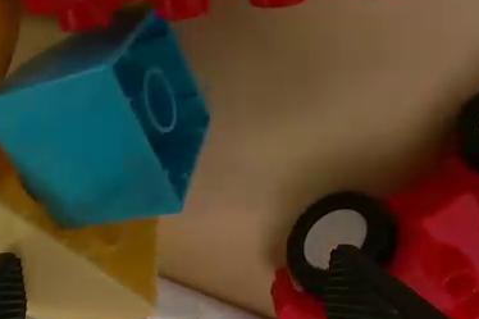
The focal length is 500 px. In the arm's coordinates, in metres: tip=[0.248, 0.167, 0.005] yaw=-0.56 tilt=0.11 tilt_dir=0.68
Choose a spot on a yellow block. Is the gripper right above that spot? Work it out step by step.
Yellow block: at (91, 276)
Spot straight below the gripper: (172, 179)
Gap right in the image ~ -0.017 m
Gap up in the image ~ -0.003 m
Image right, in the arm's axes = (cos(yaw), sin(yaw)) = (cos(-0.56), sin(-0.56)) = (0.847, -0.531)
Image up, in the arm's axes = (-sin(yaw), cos(yaw)) = (0.531, 0.847)
Move = gap right * image right + gap up * image up = -0.017 * (0.847, -0.531) + (-0.003) * (0.531, 0.847) = (-0.016, 0.006) m
New position = tip + move = (0.248, 0.167) + (-0.016, 0.006) = (0.232, 0.173) m
Distance to move = sqrt((-0.016)**2 + 0.006**2) = 0.017 m
Lined up (within 0.02 m)? 0.017 < 0.02, so yes
